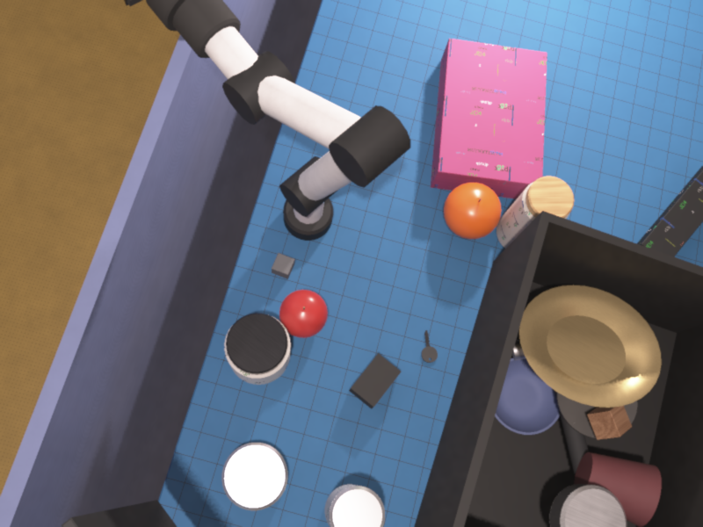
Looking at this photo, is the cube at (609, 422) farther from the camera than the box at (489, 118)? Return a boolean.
false
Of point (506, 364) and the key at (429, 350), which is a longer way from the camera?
the key at (429, 350)
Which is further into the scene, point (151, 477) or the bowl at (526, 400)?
point (151, 477)
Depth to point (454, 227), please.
1.049 m
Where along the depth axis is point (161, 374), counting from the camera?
1.267 m
